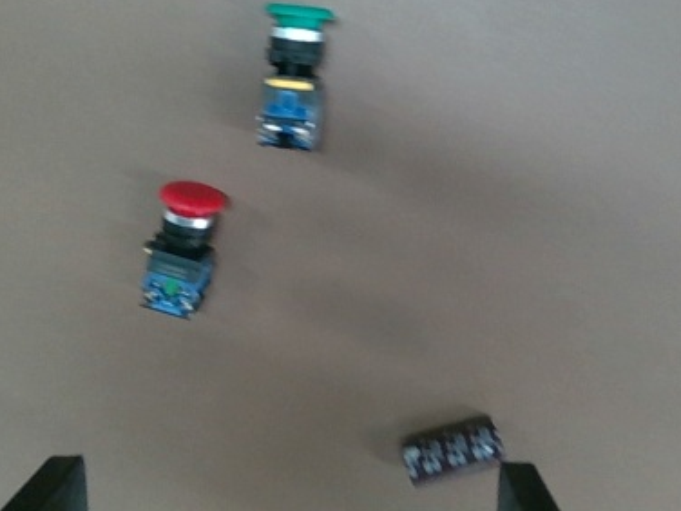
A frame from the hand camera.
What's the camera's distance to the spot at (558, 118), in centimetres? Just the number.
40.3
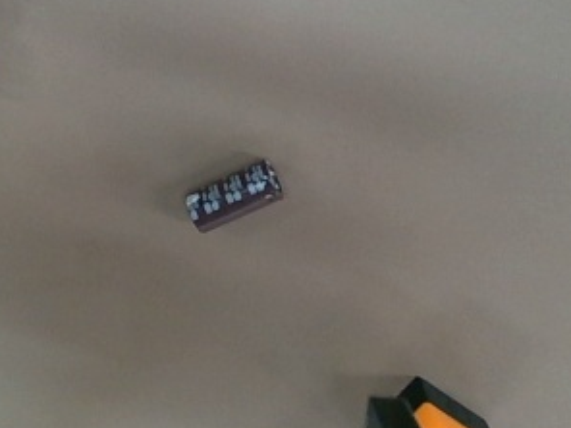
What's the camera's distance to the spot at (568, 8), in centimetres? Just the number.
48.6
